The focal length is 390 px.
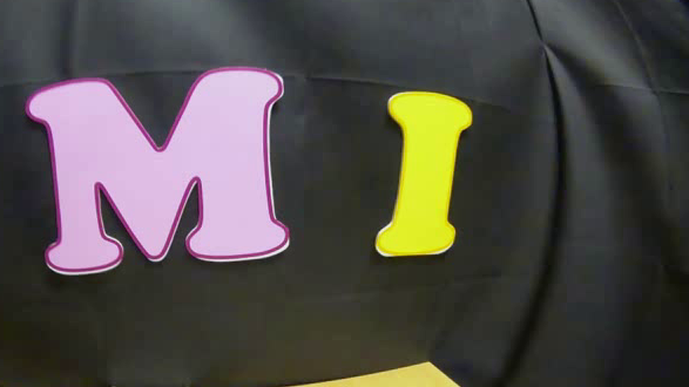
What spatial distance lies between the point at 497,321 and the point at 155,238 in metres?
0.73

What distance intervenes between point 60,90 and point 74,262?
0.918 feet

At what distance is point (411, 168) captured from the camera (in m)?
0.64

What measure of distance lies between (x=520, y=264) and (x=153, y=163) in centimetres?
76.0

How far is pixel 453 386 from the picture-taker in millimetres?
667

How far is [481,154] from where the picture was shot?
70.6 cm

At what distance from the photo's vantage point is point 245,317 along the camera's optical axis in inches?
21.89

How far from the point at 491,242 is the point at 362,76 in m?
0.44

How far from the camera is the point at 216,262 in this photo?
0.51 metres

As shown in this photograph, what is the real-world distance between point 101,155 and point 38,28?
0.837 feet

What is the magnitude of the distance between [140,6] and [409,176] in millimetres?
514

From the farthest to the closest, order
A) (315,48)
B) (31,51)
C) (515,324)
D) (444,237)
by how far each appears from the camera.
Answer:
(515,324), (444,237), (315,48), (31,51)

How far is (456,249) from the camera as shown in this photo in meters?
0.70

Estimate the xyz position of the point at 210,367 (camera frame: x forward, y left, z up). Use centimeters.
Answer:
(56.5, 22.0, -35.0)

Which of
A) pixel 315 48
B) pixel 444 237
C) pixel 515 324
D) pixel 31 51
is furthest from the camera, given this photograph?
pixel 515 324

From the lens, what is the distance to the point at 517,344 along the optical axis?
756 mm

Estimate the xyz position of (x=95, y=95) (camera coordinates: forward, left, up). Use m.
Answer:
(0.408, 0.314, 0.164)

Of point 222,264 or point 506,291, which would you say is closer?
point 222,264

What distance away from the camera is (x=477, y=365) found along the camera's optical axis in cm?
76.5

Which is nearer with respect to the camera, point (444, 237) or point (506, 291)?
point (444, 237)

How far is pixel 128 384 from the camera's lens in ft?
1.69

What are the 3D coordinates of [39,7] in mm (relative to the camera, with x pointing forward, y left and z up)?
(356, 397, 347)

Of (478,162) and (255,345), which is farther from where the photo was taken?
(478,162)
